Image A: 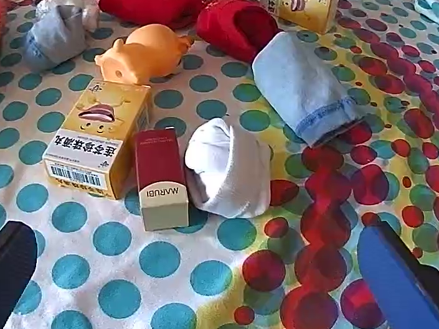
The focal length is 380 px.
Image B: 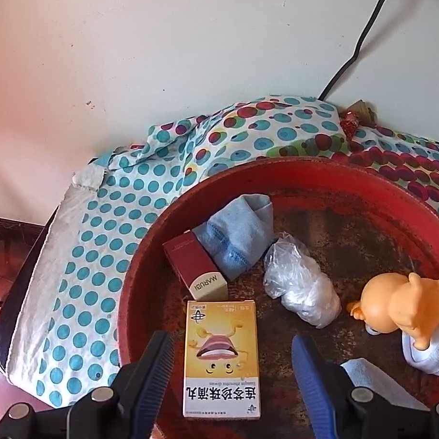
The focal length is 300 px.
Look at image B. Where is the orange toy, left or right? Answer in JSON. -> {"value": "right"}
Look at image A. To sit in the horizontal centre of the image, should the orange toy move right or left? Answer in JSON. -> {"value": "right"}
